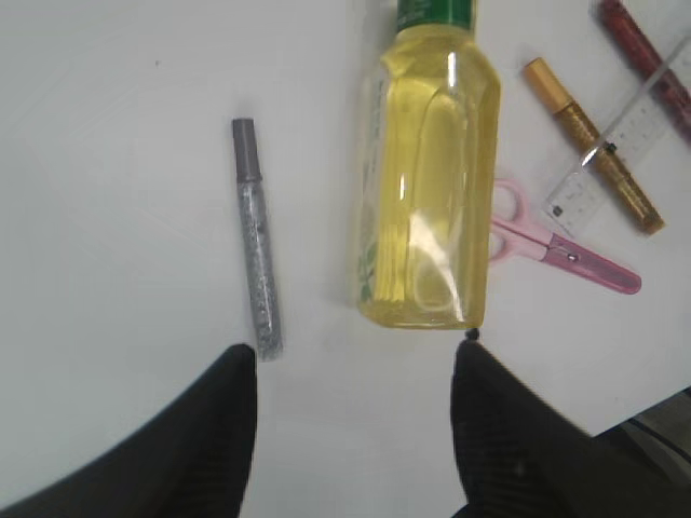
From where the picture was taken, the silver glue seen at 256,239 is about 0.280 meters away.
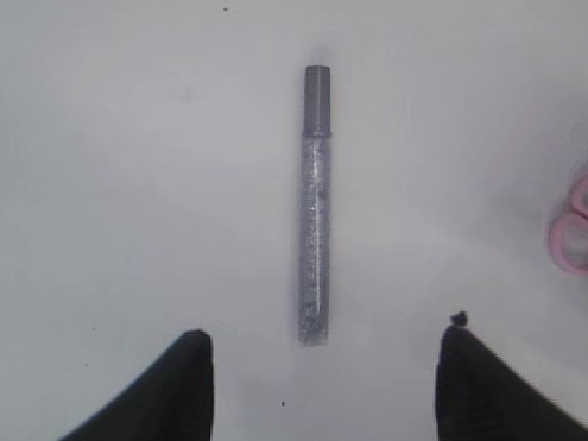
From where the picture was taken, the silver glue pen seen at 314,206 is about 0.265 meters away.
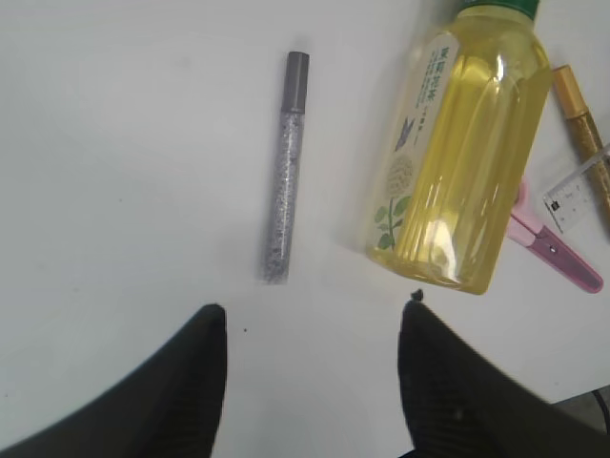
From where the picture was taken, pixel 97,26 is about 0.238 meters away.
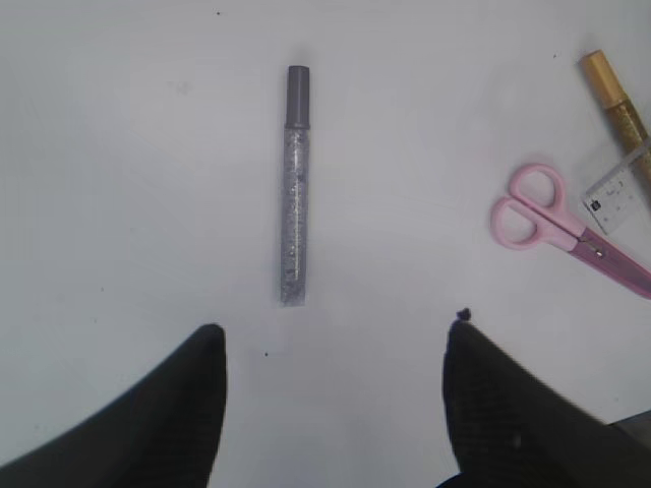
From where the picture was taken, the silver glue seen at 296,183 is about 0.265 meters away.
